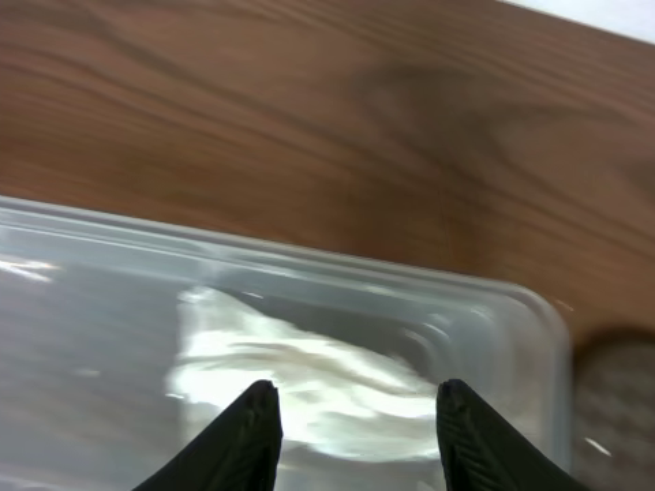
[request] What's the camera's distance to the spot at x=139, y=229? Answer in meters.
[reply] 0.267m, roughly.
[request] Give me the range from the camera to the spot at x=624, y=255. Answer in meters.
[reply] That's 0.266m.
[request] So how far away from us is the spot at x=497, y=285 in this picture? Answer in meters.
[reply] Around 0.260m.
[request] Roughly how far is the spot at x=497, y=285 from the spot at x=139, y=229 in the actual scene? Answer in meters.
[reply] That's roughly 0.215m.
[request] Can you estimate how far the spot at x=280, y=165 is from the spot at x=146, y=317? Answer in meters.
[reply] Looks like 0.118m.
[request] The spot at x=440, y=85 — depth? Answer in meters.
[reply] Estimated at 0.292m.
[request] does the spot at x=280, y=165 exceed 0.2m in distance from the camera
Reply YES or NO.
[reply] YES
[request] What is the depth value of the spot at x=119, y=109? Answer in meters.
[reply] It's roughly 0.286m from the lens.
